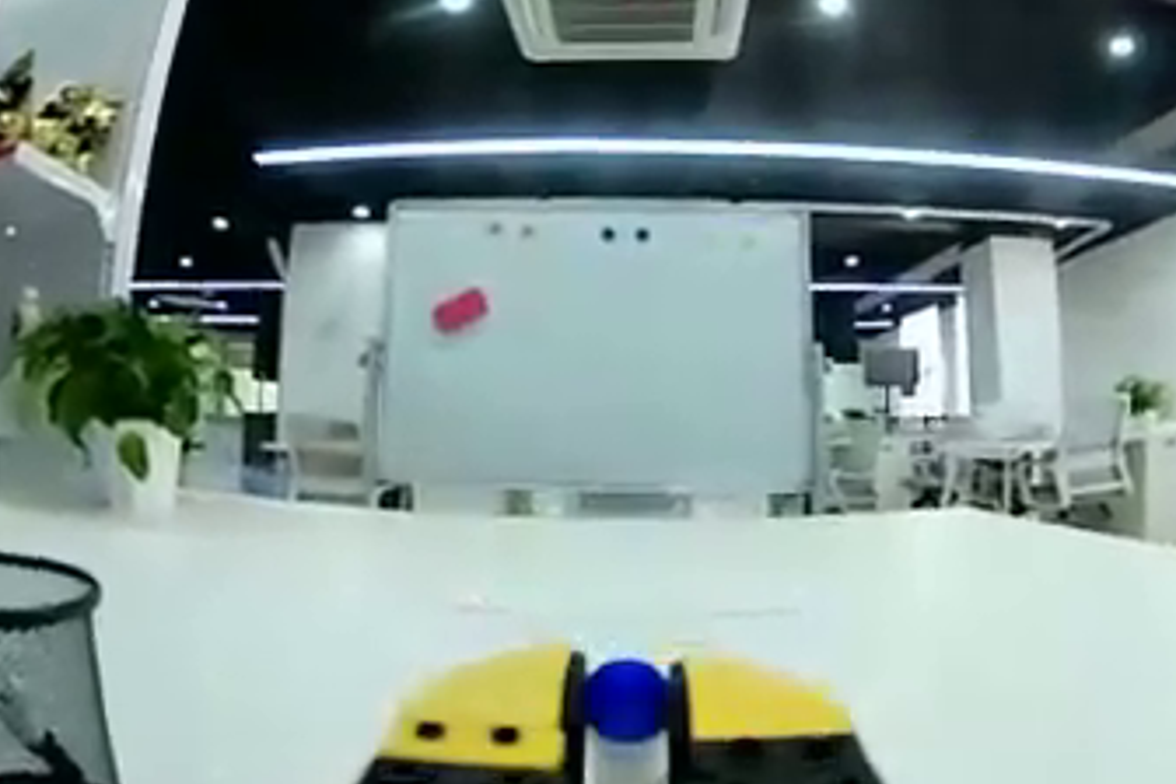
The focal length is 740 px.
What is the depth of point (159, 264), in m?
5.170
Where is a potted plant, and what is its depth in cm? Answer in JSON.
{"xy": [131, 379], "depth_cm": 81.7}
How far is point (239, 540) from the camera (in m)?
0.776
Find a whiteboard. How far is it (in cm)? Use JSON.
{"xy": [600, 341], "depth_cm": 147.6}
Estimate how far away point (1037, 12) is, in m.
3.172
